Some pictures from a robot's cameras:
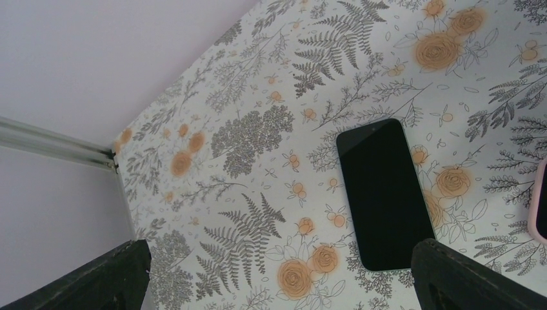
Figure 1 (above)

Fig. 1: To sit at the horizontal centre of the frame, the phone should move left.
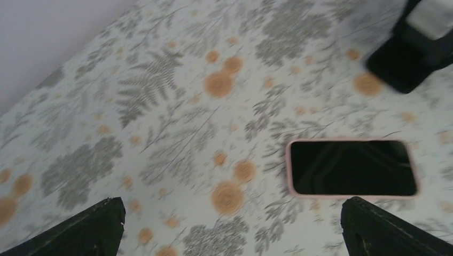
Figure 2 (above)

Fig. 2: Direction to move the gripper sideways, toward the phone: right.
